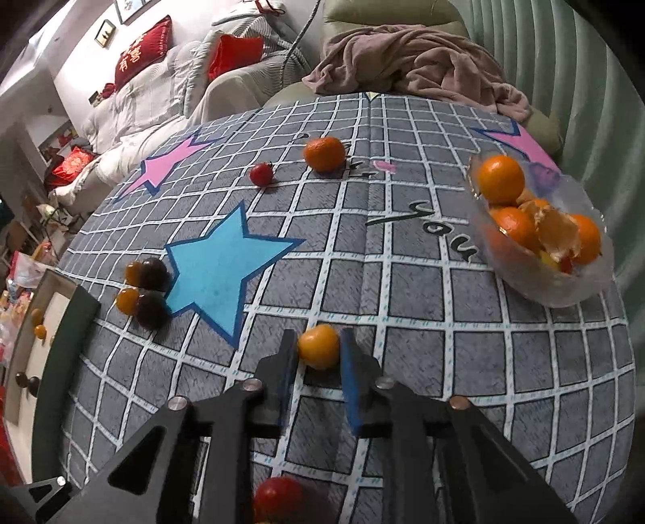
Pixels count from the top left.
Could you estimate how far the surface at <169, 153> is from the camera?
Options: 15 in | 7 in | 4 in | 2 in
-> 15 in
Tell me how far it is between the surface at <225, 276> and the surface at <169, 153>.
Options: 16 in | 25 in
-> 16 in
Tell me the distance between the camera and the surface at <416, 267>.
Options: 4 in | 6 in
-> 6 in
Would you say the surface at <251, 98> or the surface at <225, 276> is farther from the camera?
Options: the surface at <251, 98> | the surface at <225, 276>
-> the surface at <251, 98>
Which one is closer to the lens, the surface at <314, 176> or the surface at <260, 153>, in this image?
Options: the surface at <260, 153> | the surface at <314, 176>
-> the surface at <314, 176>
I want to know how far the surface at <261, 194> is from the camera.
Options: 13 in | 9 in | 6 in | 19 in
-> 9 in
